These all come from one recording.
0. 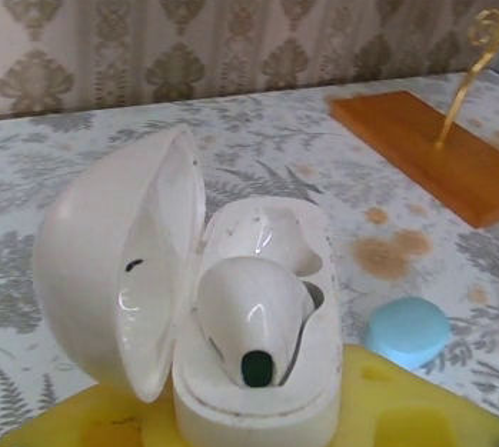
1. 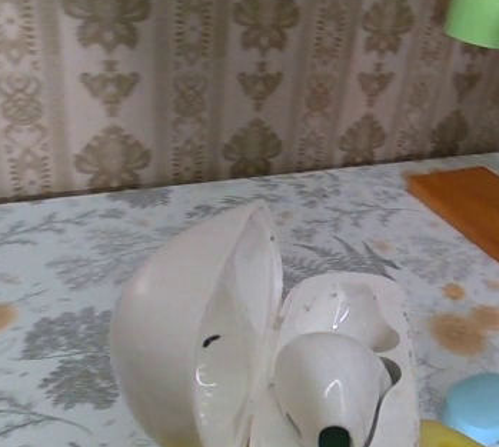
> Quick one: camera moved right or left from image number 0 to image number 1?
Left
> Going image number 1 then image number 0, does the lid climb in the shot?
Yes
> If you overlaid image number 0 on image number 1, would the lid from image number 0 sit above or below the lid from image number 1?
Above
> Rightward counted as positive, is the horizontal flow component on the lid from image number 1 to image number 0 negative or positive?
Negative
